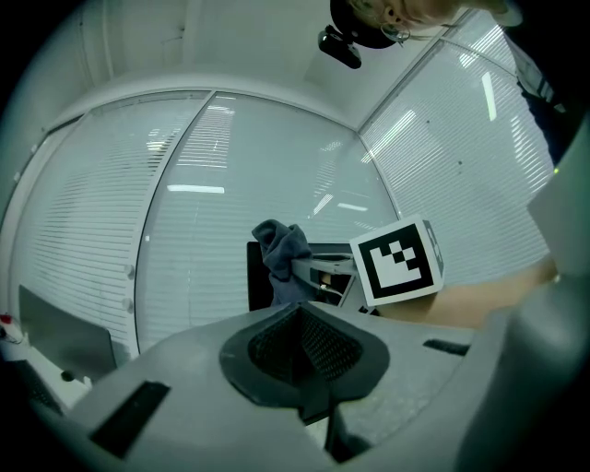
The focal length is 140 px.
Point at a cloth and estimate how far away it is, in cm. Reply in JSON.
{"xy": [283, 244], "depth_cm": 21.3}
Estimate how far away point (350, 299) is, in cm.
13.2
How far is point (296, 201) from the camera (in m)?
0.571
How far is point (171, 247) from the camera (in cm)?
33.7
